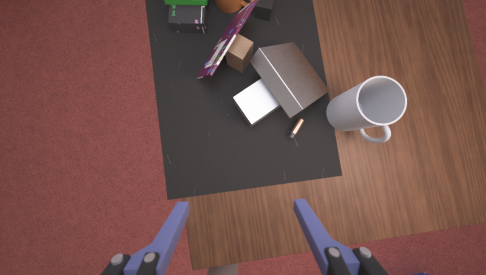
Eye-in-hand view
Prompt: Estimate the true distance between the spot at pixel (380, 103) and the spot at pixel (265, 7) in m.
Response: 0.328 m

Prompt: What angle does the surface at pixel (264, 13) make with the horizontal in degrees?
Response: 90°

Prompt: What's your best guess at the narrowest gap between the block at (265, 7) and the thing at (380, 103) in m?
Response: 0.248 m

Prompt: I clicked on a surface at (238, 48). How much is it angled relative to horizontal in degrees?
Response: 0°

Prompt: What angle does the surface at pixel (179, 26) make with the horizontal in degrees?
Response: 89°

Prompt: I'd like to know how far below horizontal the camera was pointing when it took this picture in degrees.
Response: 87°

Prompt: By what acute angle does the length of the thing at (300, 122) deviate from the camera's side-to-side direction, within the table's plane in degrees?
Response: 59°

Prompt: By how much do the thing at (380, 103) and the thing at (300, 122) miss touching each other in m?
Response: 0.059 m

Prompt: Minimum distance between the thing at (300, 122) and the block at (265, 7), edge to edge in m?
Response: 0.254 m

